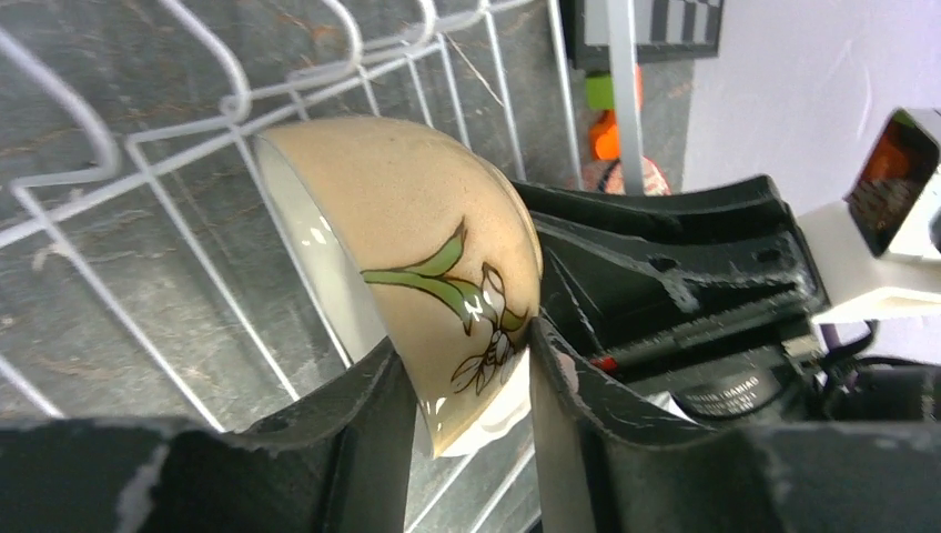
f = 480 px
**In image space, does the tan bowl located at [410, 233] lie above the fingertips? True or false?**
True

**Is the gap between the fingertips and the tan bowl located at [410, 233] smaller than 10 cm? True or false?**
True

